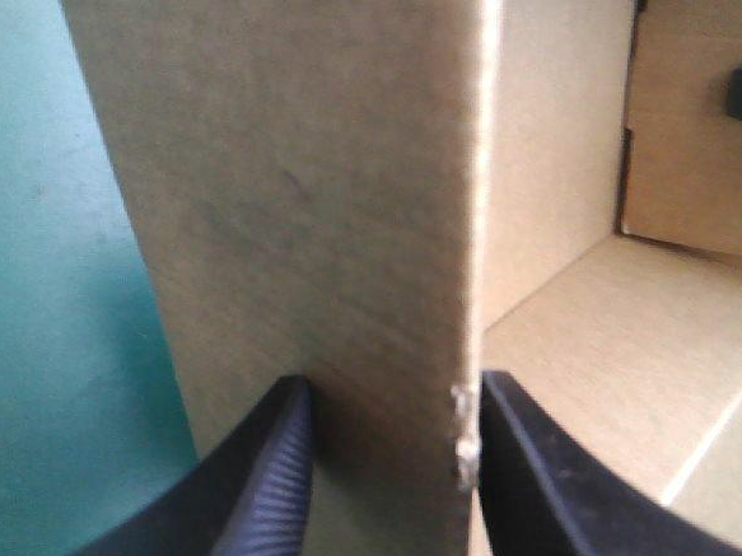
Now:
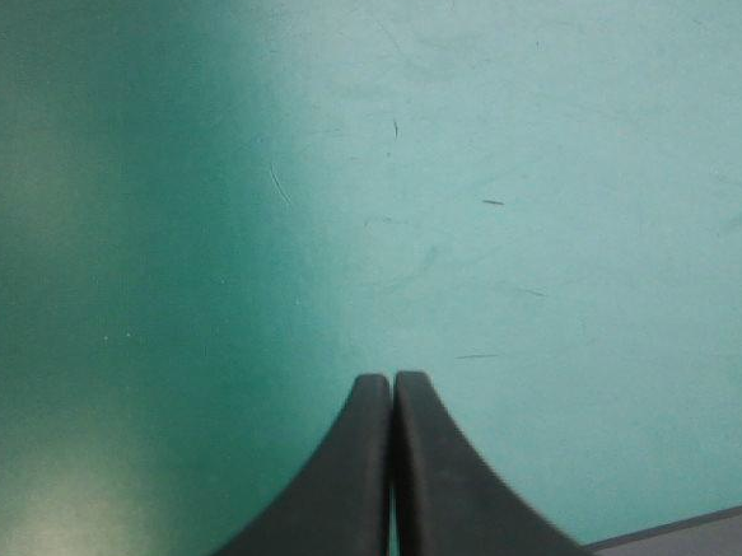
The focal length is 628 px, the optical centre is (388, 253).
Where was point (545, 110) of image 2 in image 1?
out of view
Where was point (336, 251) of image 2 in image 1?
out of view
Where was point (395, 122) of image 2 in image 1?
out of view
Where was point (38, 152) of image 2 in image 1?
out of view
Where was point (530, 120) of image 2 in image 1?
out of view
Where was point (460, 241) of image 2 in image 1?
out of view
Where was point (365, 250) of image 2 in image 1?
out of view
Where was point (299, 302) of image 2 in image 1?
out of view
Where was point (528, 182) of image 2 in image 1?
out of view
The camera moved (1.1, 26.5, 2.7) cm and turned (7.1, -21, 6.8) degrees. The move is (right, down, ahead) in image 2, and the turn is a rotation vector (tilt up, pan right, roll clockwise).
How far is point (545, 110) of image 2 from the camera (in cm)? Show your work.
In image 1: out of view, so can't triangulate
Estimated depth ≈ 24.0 cm
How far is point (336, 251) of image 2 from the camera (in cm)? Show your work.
In image 1: out of view, so can't triangulate
Estimated depth ≈ 21.8 cm
